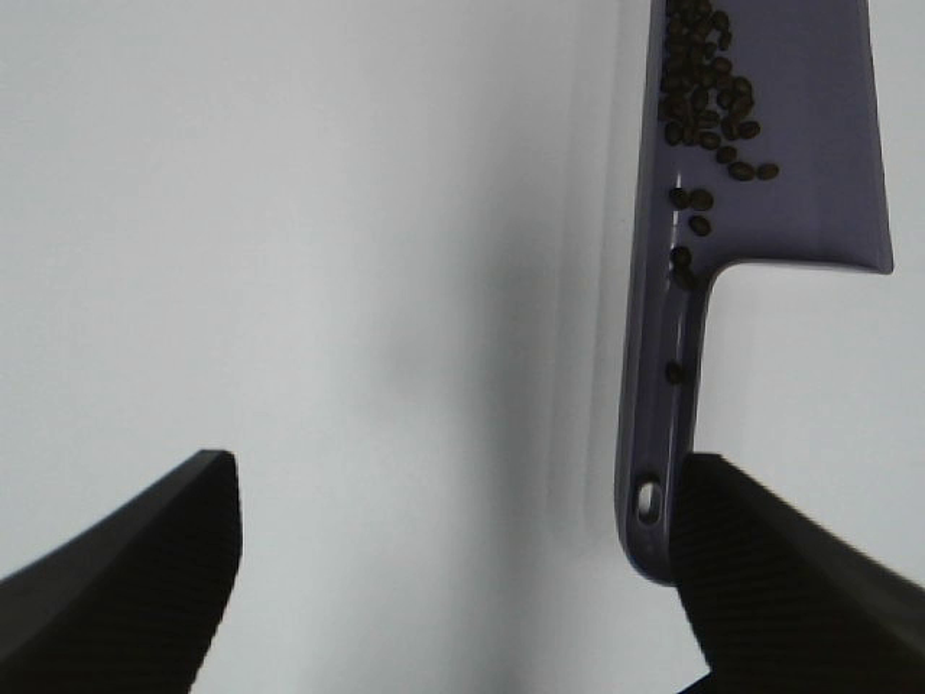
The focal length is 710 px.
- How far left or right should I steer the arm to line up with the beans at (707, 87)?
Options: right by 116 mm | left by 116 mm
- right by 116 mm
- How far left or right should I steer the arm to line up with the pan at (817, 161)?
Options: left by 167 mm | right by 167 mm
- right by 167 mm
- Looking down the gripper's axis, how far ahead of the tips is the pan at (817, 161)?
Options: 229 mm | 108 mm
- 229 mm
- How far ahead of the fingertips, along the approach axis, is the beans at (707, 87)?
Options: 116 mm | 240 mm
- 240 mm
